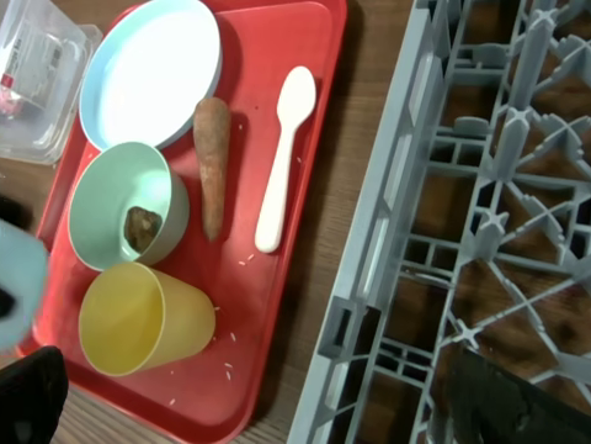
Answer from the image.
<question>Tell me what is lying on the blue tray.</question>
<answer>The tray is red, not blue.</answer>
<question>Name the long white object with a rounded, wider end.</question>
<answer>A white spoon</answer>
<question>Is the dark food scrap @ (x=143, y=222) more than 210 mm from where the picture was taken?</question>
<answer>Yes.</answer>
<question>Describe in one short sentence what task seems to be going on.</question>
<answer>Tableware and other small items on a tray seem to be getting sorted or cleared away.</answer>
